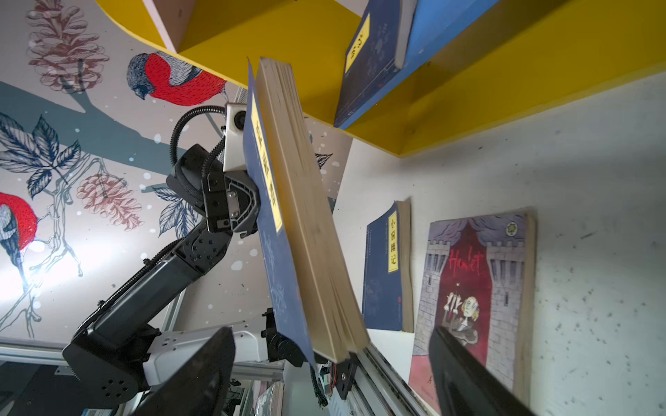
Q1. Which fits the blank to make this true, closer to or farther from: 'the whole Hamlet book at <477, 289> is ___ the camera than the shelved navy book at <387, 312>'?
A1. closer to

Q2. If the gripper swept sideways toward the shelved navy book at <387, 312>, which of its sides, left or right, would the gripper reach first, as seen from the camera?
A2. left

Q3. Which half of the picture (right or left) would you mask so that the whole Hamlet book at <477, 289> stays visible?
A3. left

